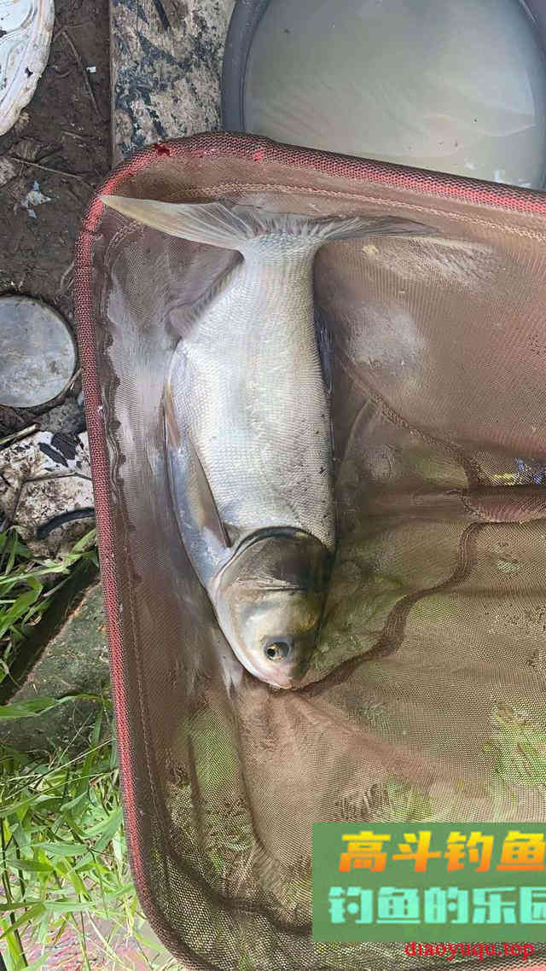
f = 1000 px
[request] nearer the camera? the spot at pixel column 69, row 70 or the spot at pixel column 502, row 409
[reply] The spot at pixel column 502, row 409
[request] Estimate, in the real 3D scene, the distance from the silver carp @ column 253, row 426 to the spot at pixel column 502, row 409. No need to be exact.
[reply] Roughly 29 cm
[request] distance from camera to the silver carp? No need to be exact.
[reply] Roughly 110 cm
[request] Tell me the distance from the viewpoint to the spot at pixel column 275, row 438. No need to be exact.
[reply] Roughly 111 cm
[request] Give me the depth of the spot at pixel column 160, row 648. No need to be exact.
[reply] Roughly 103 cm
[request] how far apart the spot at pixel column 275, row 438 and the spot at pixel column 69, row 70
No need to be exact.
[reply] Roughly 64 cm
